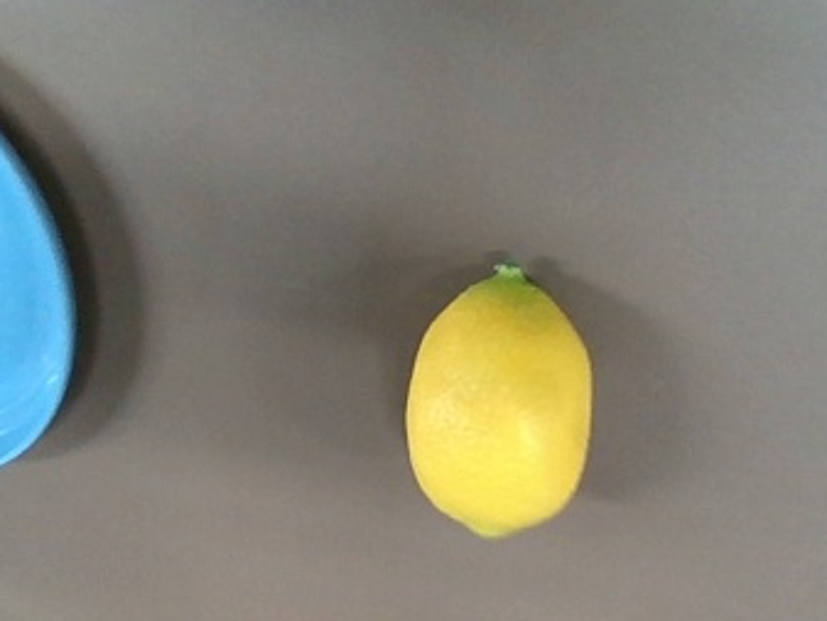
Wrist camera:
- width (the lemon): 0.06 metres
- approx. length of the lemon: 0.09 metres
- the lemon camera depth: 0.30 metres
